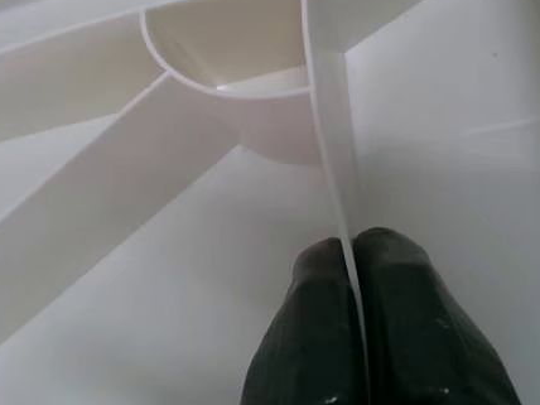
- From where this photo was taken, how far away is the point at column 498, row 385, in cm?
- About 5.9 cm.
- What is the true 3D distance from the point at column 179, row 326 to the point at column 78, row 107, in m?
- About 0.076 m.
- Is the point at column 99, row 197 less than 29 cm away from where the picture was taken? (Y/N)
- Y.
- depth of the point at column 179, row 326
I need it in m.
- About 0.140 m.
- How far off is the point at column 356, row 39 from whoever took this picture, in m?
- About 0.135 m.
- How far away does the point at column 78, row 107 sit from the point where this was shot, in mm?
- About 165 mm.
